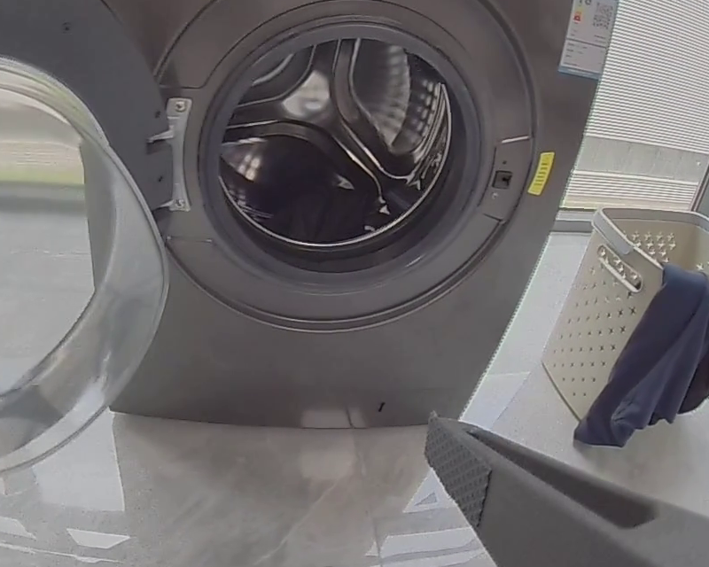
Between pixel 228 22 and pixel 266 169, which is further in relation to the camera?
pixel 266 169

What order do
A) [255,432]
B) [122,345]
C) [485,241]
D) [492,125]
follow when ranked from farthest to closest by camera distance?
[255,432]
[485,241]
[492,125]
[122,345]

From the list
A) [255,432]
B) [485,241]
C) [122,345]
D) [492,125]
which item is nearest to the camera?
[122,345]

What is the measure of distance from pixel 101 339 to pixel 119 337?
0.078 feet

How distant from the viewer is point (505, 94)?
1.620ft

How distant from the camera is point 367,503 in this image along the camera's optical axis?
695 millimetres

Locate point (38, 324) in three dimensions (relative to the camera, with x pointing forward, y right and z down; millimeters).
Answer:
(331, -260, 45)

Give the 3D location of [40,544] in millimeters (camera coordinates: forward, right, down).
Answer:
(486, -378, 371)

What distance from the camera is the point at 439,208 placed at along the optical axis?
1.919ft

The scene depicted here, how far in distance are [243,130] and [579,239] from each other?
4.291ft

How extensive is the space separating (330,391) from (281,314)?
171mm

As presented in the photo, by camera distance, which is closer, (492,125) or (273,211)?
(492,125)

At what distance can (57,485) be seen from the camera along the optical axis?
559mm

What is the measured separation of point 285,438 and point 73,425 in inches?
18.74

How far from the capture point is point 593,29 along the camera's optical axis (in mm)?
463

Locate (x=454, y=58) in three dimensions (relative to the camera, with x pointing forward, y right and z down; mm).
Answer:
(455, 114, -226)

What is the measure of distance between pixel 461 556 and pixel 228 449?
1.250 ft

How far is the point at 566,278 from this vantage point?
1.36 metres

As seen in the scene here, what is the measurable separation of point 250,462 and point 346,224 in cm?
39.6

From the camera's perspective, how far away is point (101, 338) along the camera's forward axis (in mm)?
351

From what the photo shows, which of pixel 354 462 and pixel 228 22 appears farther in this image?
pixel 354 462

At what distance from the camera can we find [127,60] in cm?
30.4

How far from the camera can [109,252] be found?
330mm
